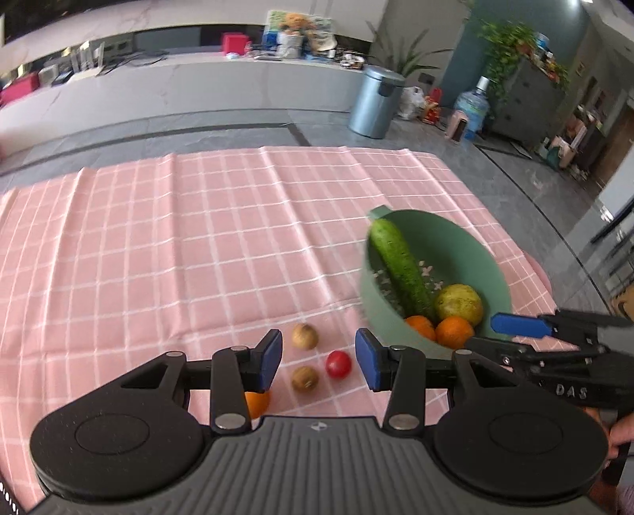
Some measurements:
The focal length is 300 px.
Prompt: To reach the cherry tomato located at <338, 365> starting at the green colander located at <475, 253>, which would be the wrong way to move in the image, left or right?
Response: Right.

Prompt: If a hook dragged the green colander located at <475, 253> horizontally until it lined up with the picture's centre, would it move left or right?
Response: Left.

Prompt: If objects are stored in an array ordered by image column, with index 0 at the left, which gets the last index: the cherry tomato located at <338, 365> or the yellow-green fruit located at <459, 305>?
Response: The yellow-green fruit.

